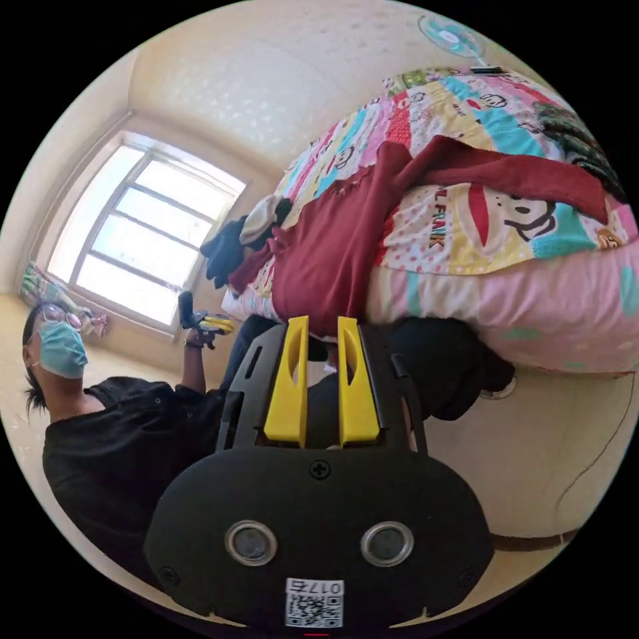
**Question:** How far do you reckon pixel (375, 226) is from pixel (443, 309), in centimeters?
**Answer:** 22.3 cm

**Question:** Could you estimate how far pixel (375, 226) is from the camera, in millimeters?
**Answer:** 353 mm

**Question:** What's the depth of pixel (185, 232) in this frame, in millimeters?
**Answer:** 1737 mm

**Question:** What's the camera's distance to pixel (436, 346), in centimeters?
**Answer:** 24.9 cm

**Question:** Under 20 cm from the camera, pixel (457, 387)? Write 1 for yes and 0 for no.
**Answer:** 0

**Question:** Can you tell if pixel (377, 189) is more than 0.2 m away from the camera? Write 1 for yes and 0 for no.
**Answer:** 1

